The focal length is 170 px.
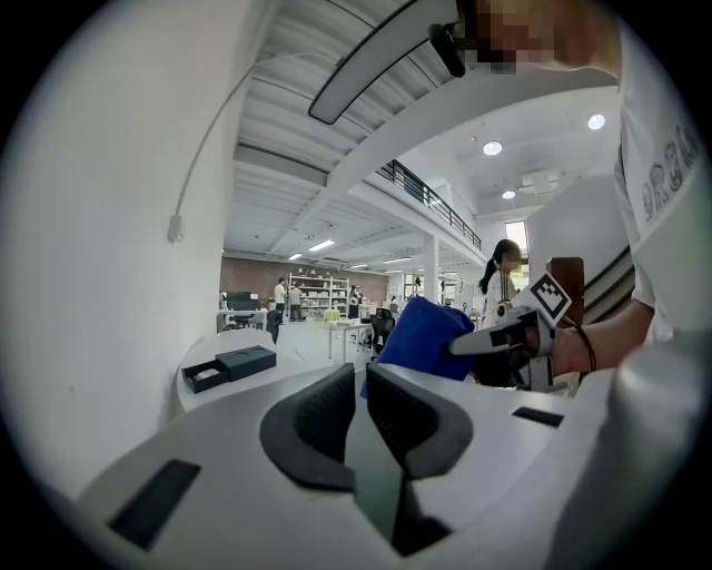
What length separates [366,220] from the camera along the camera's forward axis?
332.7 cm

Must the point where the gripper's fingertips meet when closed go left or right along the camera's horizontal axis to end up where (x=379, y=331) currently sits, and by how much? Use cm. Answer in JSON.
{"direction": "right", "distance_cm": 38.7}

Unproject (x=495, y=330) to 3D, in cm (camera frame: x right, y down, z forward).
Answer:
(16.8, 5.6, 16.6)

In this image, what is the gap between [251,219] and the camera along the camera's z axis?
307.0 centimetres

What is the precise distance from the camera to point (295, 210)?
9.394 feet

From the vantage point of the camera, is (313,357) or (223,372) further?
(313,357)

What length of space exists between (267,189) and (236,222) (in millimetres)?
1566

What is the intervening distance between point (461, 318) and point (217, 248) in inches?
89.88

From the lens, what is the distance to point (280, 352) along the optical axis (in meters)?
0.89

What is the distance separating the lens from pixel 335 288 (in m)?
5.29

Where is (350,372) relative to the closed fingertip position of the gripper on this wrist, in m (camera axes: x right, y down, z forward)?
(-0.012, 0.003, -0.009)

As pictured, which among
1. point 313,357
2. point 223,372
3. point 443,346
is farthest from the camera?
point 313,357

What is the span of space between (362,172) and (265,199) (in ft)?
6.03

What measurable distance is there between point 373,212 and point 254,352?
2.40 m

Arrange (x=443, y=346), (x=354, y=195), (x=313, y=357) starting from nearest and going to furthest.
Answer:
(x=443, y=346), (x=354, y=195), (x=313, y=357)

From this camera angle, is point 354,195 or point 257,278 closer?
point 354,195

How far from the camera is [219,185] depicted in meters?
1.06

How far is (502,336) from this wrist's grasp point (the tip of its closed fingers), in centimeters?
17.5

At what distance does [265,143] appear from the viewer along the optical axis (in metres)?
1.29

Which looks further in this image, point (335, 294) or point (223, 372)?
point (335, 294)

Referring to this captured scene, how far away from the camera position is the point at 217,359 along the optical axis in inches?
21.80

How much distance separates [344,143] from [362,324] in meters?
2.80

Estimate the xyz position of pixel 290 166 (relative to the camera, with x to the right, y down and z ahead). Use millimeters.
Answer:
(-740, -1326, 1594)

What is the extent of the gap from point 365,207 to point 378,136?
1.14 m

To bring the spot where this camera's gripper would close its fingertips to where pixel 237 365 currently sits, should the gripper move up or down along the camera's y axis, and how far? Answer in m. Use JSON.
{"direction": "down", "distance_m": 0.269}

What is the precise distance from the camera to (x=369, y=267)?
532.7cm

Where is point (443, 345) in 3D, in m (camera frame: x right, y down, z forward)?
(0.102, 0.073, 0.179)
